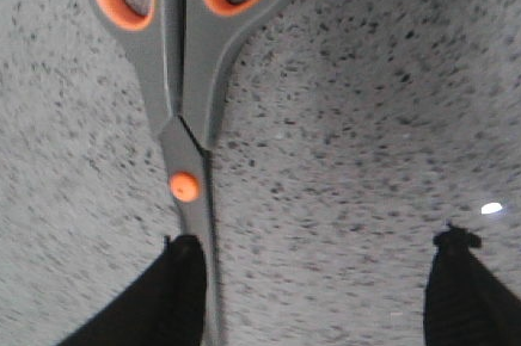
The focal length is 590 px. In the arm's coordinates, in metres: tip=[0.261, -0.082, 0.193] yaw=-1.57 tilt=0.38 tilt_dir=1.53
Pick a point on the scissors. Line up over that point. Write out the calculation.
Scissors: at (182, 44)
Spot straight below the gripper: (401, 149)
Offset right in the picture ≈ -0.073 m
Offset up in the picture ≈ 0.026 m
Picture right, in the arm's axes = (cos(yaw), sin(yaw)) = (cos(-1.57), sin(-1.57)) = (0.001, -1.000)
Picture up, in the arm's axes = (-sin(yaw), cos(yaw)) = (1.000, 0.001)
Move = offset right * picture right + offset up * picture up = -0.073 * (0.001, -1.000) + 0.026 * (1.000, 0.001) = (0.026, 0.073) m
New position = tip + move = (0.261, -0.082) + (0.026, 0.073) = (0.287, -0.009) m
Distance to move = sqrt(0.026^2 + 0.073^2) = 0.077 m
Already lined up (within 0.02 m)? 0.077 >= 0.02, so no
